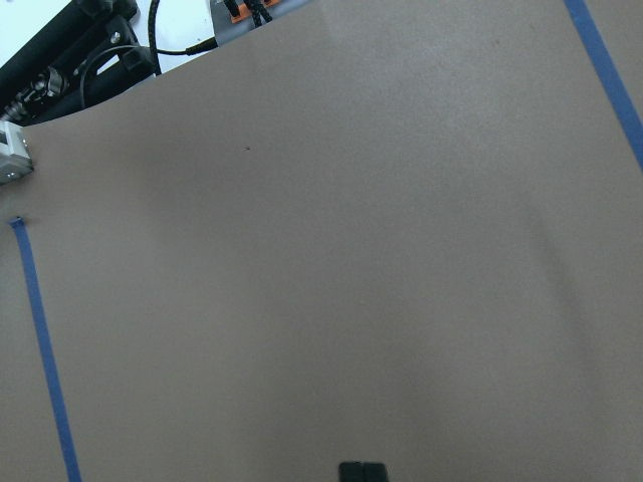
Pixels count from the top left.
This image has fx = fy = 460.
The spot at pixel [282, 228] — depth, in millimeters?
297

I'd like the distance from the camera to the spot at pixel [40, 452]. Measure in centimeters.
31.8

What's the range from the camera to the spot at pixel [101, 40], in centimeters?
36.6

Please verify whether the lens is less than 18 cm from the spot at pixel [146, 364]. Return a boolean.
False

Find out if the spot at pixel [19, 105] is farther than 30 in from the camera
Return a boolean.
False

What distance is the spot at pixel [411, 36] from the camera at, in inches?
11.4

